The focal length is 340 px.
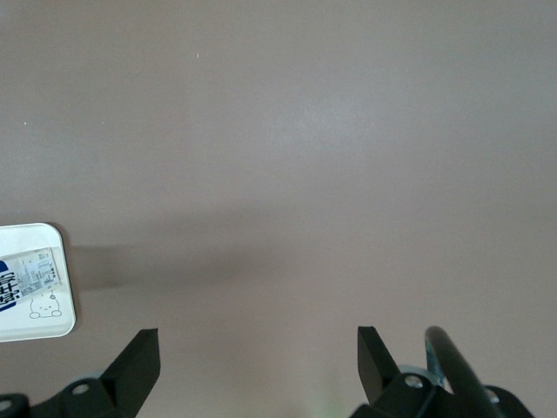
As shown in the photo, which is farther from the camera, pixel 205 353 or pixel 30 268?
pixel 205 353

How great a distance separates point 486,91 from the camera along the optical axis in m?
0.592

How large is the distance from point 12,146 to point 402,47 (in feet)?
2.313

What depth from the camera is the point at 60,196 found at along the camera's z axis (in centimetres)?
60.4

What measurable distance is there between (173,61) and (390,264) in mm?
533

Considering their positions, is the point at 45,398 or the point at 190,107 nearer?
the point at 190,107

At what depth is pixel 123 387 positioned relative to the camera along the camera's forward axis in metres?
0.115

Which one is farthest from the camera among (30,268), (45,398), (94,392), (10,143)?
(45,398)

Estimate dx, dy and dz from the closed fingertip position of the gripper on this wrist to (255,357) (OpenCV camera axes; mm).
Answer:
(-39, 229, 495)

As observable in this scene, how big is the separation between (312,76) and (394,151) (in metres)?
0.199

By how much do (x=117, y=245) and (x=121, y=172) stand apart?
0.439ft

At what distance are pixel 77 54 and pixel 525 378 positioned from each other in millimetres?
1046

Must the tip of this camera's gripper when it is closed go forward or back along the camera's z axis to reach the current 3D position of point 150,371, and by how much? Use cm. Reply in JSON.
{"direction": "back", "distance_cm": 2.6}

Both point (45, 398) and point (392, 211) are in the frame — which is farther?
point (45, 398)

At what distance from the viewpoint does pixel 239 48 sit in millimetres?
573

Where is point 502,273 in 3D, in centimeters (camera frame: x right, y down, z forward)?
(42.8, 12.1, 64.4)

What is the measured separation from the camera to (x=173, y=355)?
65.5 cm

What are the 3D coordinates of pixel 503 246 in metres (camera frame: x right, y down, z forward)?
(0.424, 0.069, 0.636)

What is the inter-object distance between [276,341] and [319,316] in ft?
0.324

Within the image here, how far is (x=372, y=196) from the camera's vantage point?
61.6 centimetres

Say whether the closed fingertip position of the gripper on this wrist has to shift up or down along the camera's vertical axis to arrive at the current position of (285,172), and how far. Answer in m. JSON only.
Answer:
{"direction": "up", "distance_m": 0.127}

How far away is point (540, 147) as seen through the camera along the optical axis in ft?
1.998

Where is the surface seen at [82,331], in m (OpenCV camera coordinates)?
(-0.382, 0.233, 0.643)

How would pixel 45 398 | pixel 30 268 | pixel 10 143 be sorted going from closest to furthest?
pixel 30 268 < pixel 10 143 < pixel 45 398

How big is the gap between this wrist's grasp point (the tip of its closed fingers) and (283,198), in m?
0.457

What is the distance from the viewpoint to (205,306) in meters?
0.640

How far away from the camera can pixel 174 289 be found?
0.634m
